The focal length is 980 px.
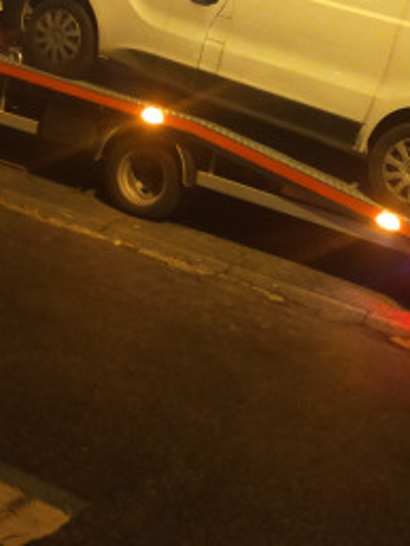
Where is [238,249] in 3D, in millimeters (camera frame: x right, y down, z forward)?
(274, -193, 7919)

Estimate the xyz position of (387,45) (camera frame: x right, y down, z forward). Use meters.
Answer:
(1.27, -1.57, 6.60)

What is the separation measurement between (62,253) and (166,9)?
80.8 inches

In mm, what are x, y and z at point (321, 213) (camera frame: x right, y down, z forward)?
(843, -429, 7046)

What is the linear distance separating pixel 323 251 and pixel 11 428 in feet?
14.6

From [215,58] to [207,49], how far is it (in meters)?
0.10

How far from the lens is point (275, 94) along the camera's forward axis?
23.3ft

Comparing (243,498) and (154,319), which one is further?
(154,319)

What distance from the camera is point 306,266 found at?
7861mm

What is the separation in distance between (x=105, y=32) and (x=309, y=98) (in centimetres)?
188

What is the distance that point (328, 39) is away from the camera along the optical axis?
22.3 feet

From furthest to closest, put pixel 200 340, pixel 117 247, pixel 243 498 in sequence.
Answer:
pixel 117 247 > pixel 200 340 > pixel 243 498

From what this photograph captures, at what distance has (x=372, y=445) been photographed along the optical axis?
4.90m

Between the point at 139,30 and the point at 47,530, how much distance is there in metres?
4.75

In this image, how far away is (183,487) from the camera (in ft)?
13.8

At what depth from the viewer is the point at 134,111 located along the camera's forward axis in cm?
756

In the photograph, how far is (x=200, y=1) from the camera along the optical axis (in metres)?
7.21

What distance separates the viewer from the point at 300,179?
695 centimetres

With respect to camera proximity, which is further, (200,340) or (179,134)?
(179,134)

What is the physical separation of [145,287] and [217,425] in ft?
6.37

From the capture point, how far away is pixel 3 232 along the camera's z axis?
720cm

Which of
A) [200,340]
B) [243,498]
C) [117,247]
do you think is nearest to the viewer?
[243,498]

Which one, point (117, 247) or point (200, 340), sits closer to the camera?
point (200, 340)
